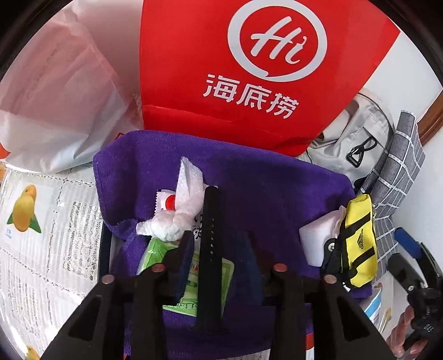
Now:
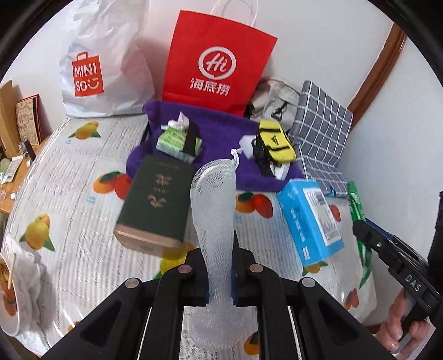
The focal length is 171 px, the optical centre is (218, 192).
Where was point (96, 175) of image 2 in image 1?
[59, 320]
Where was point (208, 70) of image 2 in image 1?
[253, 55]
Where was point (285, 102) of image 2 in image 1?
[370, 137]
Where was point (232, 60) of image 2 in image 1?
[318, 41]
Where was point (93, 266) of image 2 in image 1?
out of view
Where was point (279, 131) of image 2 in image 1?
[368, 218]
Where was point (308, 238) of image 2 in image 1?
out of view
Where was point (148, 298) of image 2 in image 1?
on the gripper
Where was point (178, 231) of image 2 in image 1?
out of view
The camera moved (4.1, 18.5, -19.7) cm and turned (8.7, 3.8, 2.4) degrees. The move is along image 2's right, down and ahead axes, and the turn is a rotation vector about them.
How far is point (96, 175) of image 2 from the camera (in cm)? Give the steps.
Match in image 1: (59, 320)
Lens distortion: too large to triangulate
Depth ≈ 23.8 cm
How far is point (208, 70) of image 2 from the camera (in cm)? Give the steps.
Match in image 1: (253, 55)
Lens distortion: too large to triangulate
Depth ≈ 31.8 cm
